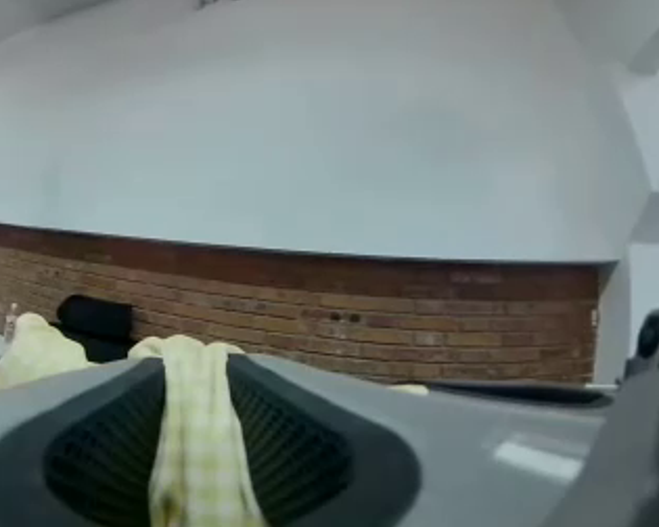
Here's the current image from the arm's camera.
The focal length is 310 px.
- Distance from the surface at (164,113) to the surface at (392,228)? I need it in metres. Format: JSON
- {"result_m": 1.14}
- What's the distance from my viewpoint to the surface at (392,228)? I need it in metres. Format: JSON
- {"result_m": 1.22}
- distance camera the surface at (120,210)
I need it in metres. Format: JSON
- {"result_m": 1.18}
